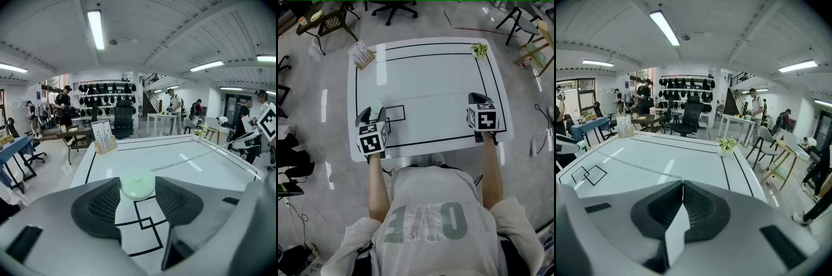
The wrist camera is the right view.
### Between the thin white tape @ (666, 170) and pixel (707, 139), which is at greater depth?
pixel (707, 139)

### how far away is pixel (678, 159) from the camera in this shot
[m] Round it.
0.31 metres

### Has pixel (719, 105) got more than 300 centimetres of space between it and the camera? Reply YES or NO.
YES

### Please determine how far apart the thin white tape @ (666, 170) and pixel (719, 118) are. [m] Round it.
6.04 metres

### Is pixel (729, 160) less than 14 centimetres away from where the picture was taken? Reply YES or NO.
NO

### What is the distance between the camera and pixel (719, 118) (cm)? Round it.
578 centimetres

